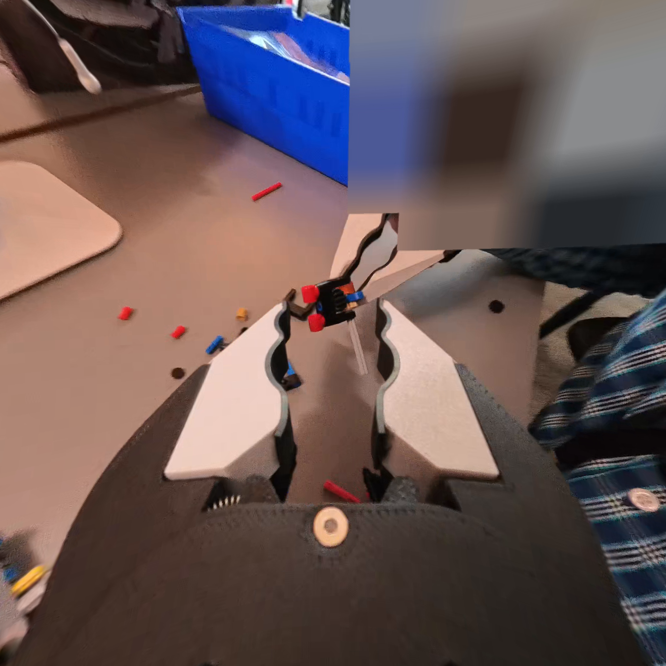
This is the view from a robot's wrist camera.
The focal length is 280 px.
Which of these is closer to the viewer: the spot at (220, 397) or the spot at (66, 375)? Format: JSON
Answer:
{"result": "spot at (220, 397)"}
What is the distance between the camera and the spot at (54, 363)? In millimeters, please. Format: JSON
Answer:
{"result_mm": 184}
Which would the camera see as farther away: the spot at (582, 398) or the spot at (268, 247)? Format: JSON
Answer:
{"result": "spot at (268, 247)"}
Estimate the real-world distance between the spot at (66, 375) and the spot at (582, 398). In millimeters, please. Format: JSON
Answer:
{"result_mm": 358}
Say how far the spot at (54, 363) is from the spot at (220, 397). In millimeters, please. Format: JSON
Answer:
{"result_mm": 183}
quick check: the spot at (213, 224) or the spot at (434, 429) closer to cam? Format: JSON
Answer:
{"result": "spot at (434, 429)"}
